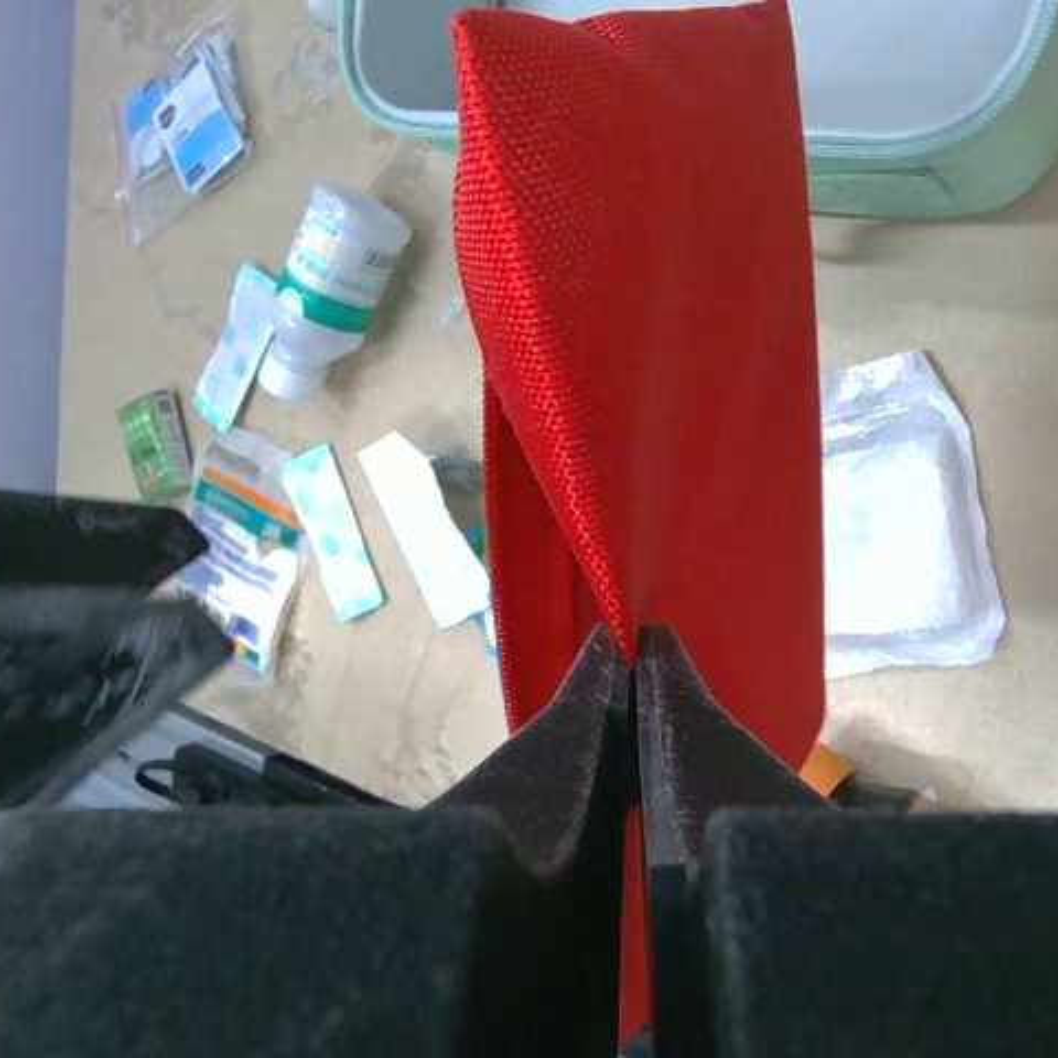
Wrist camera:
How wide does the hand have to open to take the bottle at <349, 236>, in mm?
43 mm

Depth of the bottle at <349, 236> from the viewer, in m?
0.417 m

